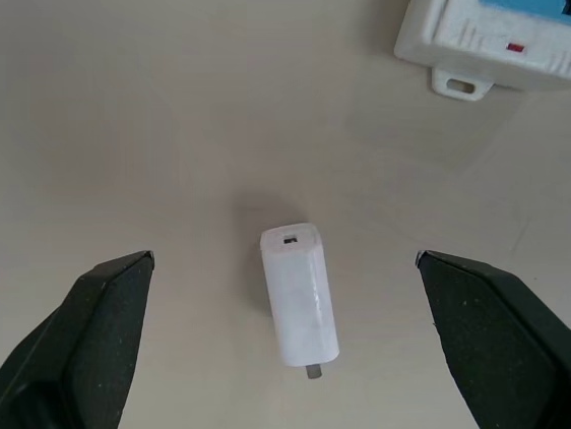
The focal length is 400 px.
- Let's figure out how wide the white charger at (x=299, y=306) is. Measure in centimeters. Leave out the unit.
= 2
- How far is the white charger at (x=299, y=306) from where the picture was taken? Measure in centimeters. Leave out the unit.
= 14
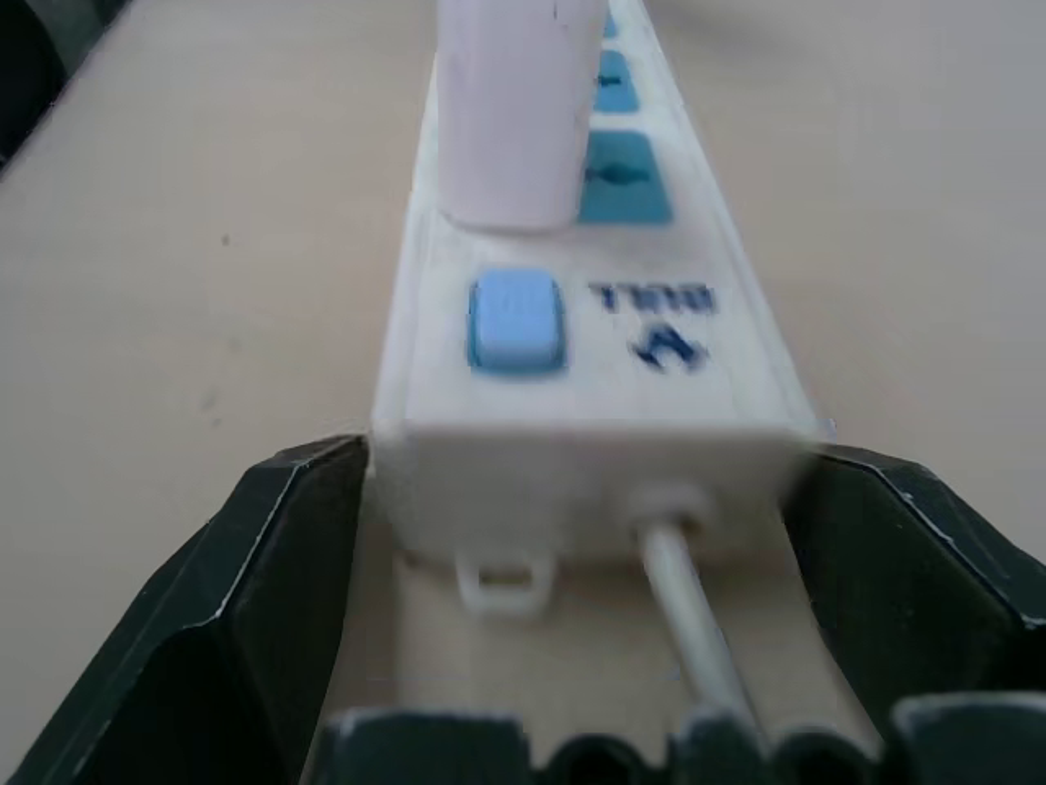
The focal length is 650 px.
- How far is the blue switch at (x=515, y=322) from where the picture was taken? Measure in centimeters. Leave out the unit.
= 9
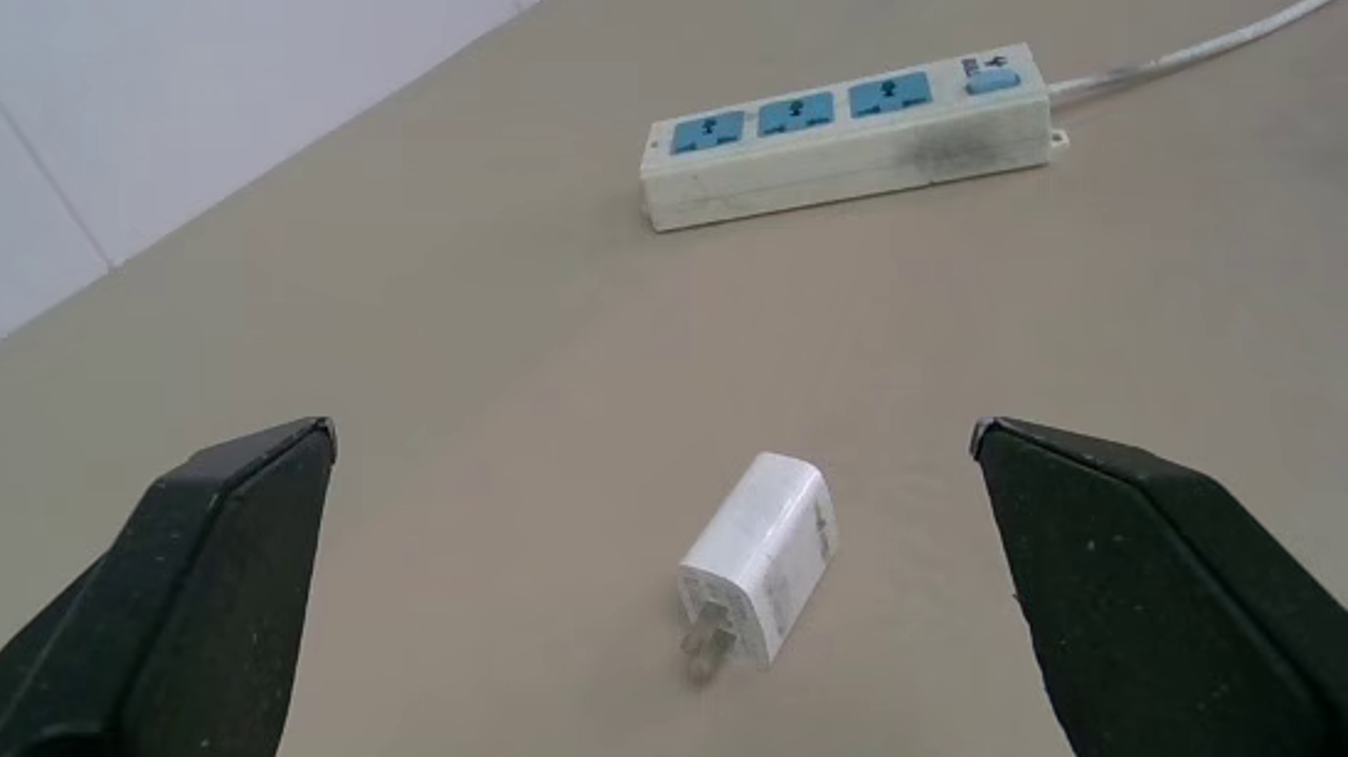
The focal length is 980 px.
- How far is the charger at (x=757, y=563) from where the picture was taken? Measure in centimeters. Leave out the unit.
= 24
